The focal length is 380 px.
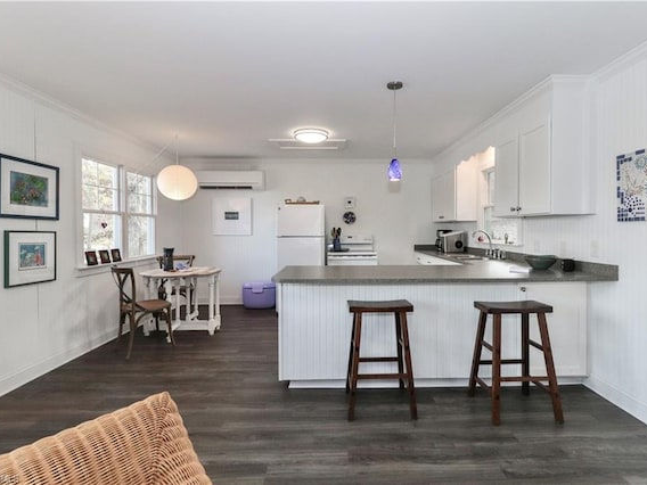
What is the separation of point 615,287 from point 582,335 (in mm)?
447

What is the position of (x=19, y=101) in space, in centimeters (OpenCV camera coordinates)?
(-242, -112, 314)

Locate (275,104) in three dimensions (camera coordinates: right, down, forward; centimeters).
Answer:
(-44, -126, 350)

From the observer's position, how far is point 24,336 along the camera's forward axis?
3.16 meters

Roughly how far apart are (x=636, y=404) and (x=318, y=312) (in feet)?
7.18

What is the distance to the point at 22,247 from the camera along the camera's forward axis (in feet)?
10.2

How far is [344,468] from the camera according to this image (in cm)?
197

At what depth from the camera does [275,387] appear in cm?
298

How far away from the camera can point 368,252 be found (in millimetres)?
6008

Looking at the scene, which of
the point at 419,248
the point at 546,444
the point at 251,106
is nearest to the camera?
the point at 546,444

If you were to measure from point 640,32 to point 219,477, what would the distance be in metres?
3.38

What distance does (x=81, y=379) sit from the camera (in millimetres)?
3207

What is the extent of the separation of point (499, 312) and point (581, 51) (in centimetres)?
178

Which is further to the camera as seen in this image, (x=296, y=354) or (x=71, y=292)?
(x=71, y=292)

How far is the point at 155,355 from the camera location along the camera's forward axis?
12.6ft

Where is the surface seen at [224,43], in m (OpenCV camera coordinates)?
(-0.60, -1.22, 2.38)

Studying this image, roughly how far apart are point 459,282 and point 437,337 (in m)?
0.46

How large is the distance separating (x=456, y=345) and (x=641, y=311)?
120 cm

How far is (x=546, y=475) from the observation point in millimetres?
1876

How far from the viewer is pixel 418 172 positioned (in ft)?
20.5

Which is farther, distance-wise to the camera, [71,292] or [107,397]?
[71,292]

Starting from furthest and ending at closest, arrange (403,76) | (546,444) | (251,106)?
(251,106), (403,76), (546,444)

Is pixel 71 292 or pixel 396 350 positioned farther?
pixel 71 292
